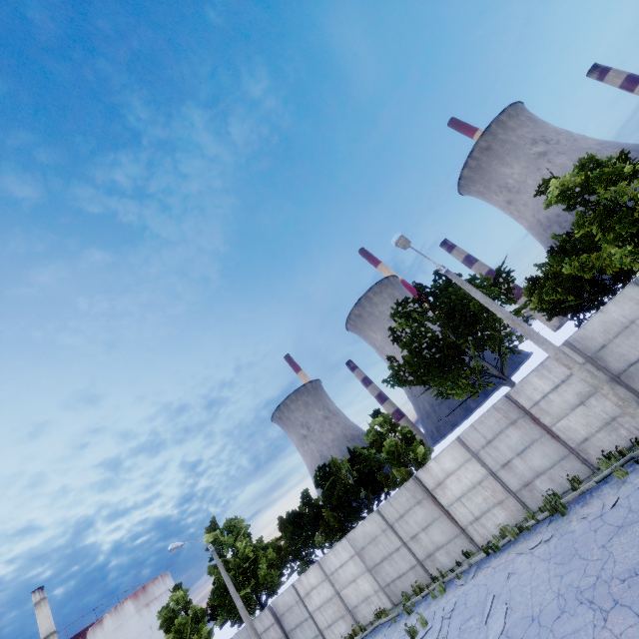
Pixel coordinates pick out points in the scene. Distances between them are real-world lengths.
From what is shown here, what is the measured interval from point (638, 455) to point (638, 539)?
3.85 m

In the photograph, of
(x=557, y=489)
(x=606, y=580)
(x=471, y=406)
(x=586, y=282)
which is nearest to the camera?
(x=606, y=580)

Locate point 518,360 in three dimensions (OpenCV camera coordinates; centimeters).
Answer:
(4910, 1021, 7875)

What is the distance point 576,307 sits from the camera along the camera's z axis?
54.7 ft

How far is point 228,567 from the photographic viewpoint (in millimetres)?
25422

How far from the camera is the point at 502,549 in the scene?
40.1 feet

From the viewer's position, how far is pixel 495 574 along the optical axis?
11.0 meters

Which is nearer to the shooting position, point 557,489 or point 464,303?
point 557,489

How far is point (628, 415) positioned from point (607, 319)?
333 centimetres

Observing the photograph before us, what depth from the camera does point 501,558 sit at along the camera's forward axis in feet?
38.5

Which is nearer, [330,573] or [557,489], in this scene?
[557,489]

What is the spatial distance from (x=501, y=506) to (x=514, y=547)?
1825 mm

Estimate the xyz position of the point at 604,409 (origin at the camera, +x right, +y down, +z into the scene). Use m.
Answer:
(10.13, 3.21, 11.36)

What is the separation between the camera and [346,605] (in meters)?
17.4

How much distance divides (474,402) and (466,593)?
2831 inches

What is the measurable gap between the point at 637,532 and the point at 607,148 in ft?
300

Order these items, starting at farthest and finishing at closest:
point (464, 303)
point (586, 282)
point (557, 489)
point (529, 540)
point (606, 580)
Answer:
point (464, 303) > point (586, 282) > point (557, 489) > point (529, 540) > point (606, 580)

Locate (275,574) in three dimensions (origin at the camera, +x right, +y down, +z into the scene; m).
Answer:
(-3.54, 20.31, 25.44)

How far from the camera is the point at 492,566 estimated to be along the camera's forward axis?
1178 cm

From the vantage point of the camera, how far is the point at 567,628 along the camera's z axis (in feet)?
23.3

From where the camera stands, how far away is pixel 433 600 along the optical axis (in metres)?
13.1

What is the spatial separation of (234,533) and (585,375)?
92.0 ft

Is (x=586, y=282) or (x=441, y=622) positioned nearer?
(x=441, y=622)
